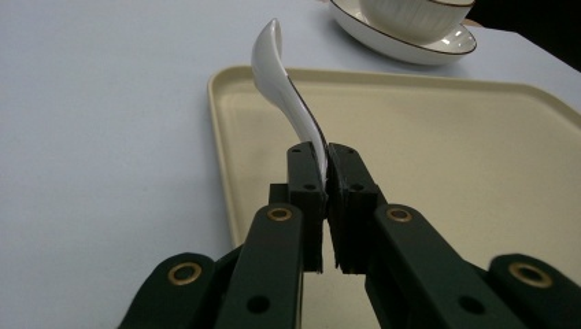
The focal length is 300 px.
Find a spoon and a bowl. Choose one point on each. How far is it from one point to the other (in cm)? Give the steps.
Spoon: pixel (273, 81), depth ≈ 14.2 cm
Bowl: pixel (418, 21), depth ≈ 27.9 cm
Gap across the image ≈ 16.1 cm
Depth gap = 27.9 - 14.2 = 13.7 cm
Straight-line distance = √(gap across the image² + depth gap²) = √(16.1² + 13.7²) = 21.1 cm
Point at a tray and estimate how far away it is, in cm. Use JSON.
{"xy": [466, 144], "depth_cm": 24.1}
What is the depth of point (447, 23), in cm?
28.3
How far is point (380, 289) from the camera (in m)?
0.073
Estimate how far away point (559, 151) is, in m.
0.271
